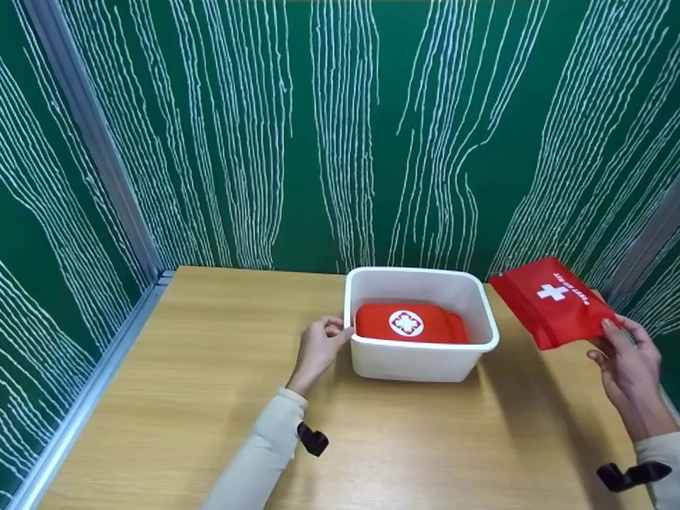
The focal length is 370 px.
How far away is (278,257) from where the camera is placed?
38.45 inches

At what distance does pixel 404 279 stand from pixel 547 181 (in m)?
0.363

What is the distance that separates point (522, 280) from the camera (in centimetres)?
67.6

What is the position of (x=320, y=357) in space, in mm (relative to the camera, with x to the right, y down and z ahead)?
(-30, 159, 579)

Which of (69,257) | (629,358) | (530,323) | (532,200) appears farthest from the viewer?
(532,200)

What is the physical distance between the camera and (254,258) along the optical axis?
98.4 cm

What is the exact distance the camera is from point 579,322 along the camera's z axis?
0.570m

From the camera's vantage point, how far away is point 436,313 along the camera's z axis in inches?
30.81

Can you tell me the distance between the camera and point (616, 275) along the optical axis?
91.9 cm

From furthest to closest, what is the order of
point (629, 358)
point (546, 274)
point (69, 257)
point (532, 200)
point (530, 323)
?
point (532, 200) → point (69, 257) → point (546, 274) → point (530, 323) → point (629, 358)

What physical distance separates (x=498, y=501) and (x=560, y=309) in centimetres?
32.2

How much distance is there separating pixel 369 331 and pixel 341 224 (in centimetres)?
28.1

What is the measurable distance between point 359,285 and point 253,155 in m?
0.353

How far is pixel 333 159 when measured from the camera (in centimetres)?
78.0

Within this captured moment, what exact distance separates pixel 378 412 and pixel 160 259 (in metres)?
0.686

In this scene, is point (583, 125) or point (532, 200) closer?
point (583, 125)

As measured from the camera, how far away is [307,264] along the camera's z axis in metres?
0.978

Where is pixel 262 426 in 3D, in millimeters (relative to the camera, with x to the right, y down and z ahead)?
(-106, 232, 507)

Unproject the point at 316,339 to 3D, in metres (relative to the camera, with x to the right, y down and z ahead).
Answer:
(-0.038, 0.135, 0.600)

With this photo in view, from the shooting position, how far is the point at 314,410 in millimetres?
697

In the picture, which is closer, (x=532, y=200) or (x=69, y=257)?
(x=69, y=257)

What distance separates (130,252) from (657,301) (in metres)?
1.243
